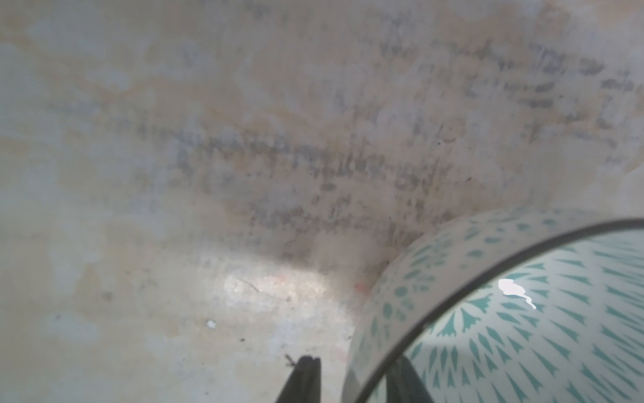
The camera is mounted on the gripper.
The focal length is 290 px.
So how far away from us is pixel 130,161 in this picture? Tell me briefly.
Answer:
In camera coordinates, pixel 130,161 has a depth of 9.6 cm.
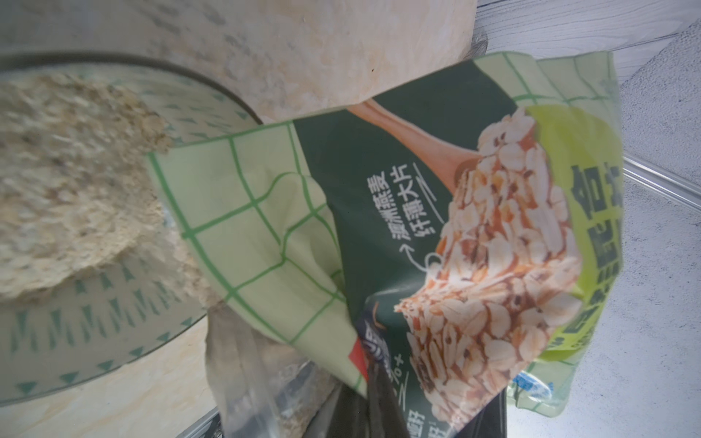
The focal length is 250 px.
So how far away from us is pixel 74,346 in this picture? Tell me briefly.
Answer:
In camera coordinates, pixel 74,346 has a depth of 10.0 cm.
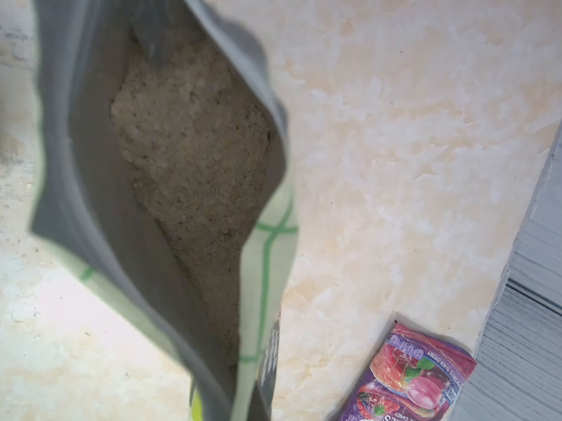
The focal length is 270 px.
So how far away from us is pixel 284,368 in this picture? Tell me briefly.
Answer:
In camera coordinates, pixel 284,368 has a depth of 31.0 cm.
